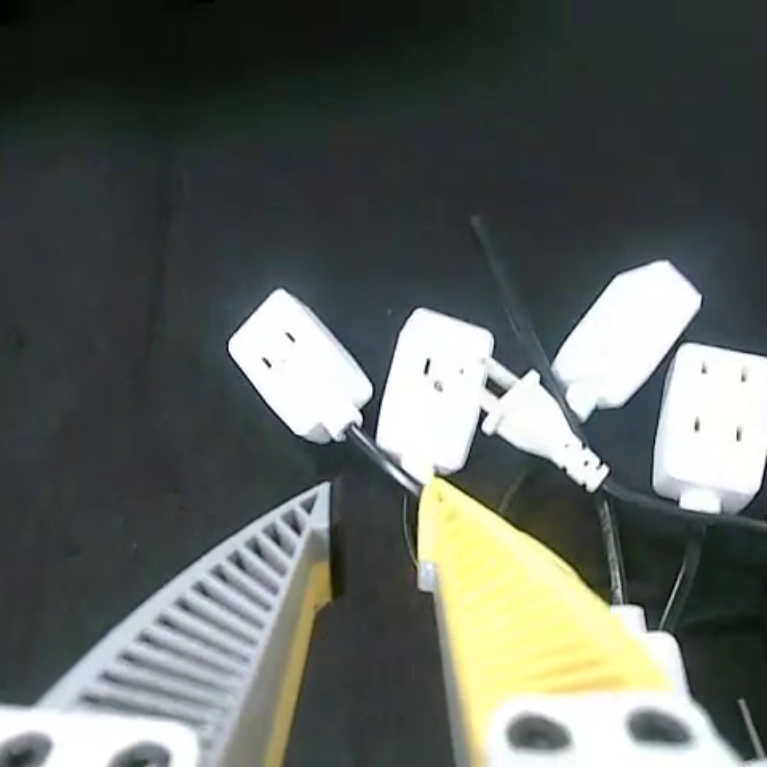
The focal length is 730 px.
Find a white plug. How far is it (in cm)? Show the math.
Location: (718, 395)
Endpoints: (700, 511), (727, 350)
Span in pixels = sqrt((727 - 700)^2 + (511 - 350)^2) = 163 px
True span ≈ 5.3 cm
Distance from the camera = focal length * true span / span in pixels = 730 * 5.3 / 163 = 23.7 cm
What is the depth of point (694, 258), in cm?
27.0
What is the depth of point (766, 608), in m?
0.210
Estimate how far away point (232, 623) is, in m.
0.091
